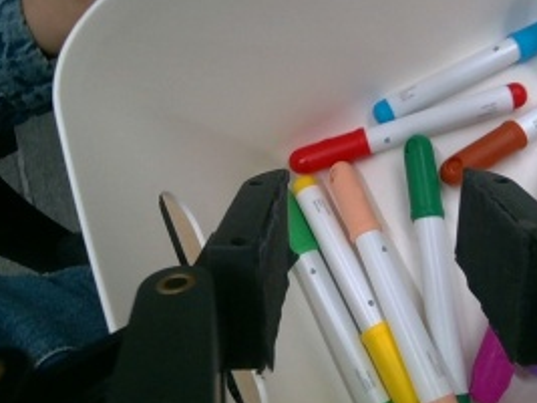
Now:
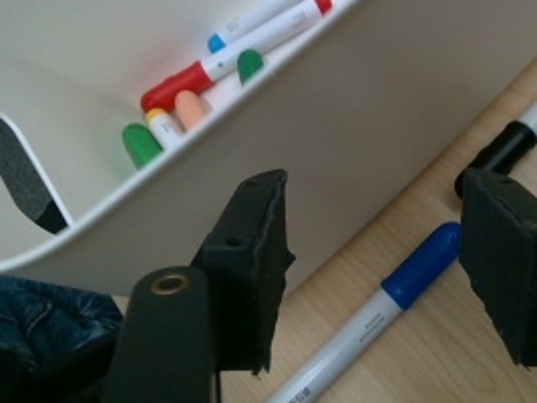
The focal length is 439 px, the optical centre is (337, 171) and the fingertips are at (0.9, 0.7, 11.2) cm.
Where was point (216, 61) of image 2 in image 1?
[382, 134]
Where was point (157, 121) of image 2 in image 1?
[309, 196]
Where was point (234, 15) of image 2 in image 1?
[410, 82]
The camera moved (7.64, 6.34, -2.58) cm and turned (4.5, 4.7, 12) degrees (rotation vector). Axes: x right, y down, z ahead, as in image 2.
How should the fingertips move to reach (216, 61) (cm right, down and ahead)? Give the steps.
Same point in image 1: (382, 134)
Lens distortion: small
Corrected for the turn = (382, 134) rotated by (-4.5, -4.7, -12) degrees = (341, 164)
Disparity in x = 341 − 216 = 125 px
Pixels from centre = 341 − 337 = 4 px
Depth = (focal length × move right − pixels from centre × move ahead) / disparity = (439 × 7.64 − 4 × (-2.58)) / 125 = (3353.96 − (-10.32)) / 125 = 3364.28 / 125 = 26.9 cm
Right of the camera = (x − centre x) × depth / focal length = (216 − 337) × 26.9 / 439 = -7.4 cm
Down from the camera = (y − centre y) × depth / focal length = (61 − 171) × 26.9 / 439 = -6.7 cm
From the fingertips = (right, down, depth) − fingertips = (-7.4, -6.7, 26.9) − (0.9, 0.7, 11.2) = (-8.3, -7.4, 15.7) cm
Is that point where the fingertips would close? no
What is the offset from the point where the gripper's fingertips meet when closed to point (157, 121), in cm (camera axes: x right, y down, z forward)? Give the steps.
Same point in image 1: (309, 196)
Lens distortion: small
Corrected for the turn = (309, 196) rotated by (-4.5, -4.7, -12) degrees = (282, 240)
Disparity in x = 282 − 157 = 125 px
Pixels from centre = 282 − 337 = -55 px
Depth = (focal length × move right − pixels from centre × move ahead) / disparity = (439 × 7.64 − (-55) × (-2.58)) / 125 = (3353.96 − 141.9) / 125 = 3212.06 / 125 = 25.7 cm
Right of the camera = (x − centre x) × depth / focal length = (157 − 337) × 25.7 / 439 = -10.5 cm
Down from the camera = (y − centre y) × depth / focal length = (121 − 171) × 25.7 / 439 = -2.9 cm
From the fingertips = (right, down, depth) − fingertips = (-10.5, -2.9, 25.7) − (0.9, 0.7, 11.2) = (-11.4, -3.6, 14.5) cm
Is that point where the fingertips would close? no
